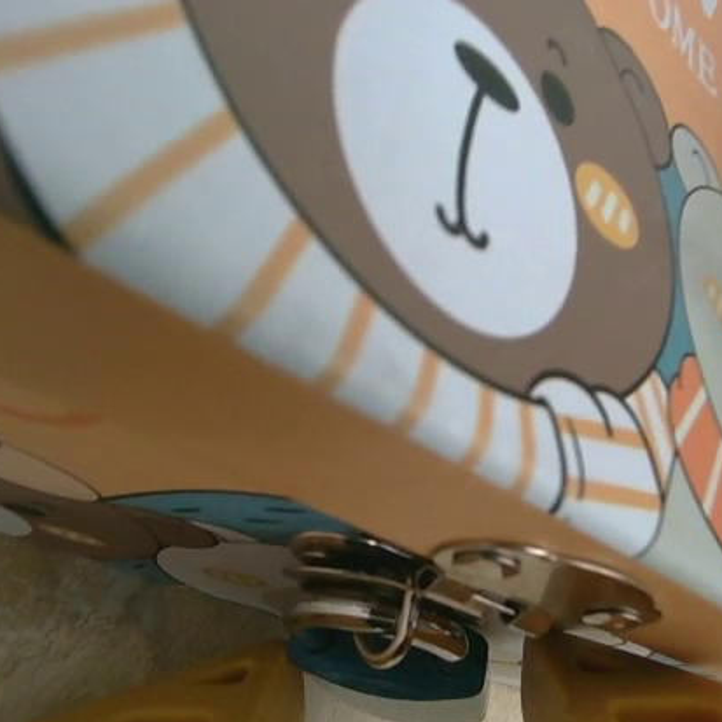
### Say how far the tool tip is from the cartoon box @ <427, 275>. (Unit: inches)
About 2.7 inches.

